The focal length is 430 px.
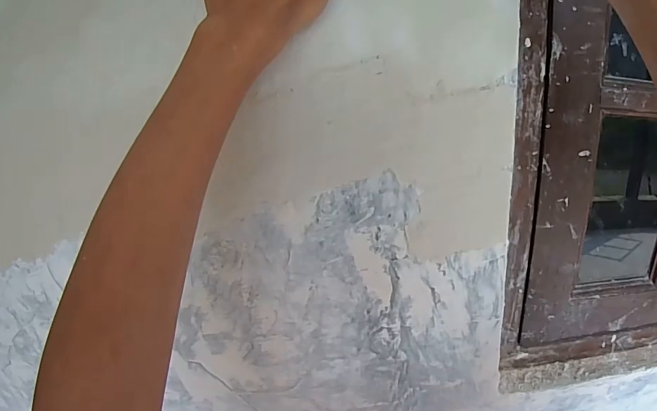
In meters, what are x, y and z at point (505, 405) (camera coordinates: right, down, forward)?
(0.190, 0.222, 0.412)

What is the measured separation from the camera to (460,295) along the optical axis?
1.173 ft

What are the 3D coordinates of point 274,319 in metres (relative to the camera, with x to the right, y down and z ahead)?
(-0.051, 0.100, 0.379)

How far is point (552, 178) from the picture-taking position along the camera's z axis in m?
0.341

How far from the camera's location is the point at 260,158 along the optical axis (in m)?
0.319

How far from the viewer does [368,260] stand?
349 millimetres

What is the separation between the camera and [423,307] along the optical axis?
0.365 metres

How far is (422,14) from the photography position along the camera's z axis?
0.881 feet

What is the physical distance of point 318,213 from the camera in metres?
0.335

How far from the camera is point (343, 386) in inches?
16.14

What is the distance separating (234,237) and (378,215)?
11.8cm

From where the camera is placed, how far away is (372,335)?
14.93 inches

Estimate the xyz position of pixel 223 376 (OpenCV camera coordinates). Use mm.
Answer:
(-116, 169, 414)
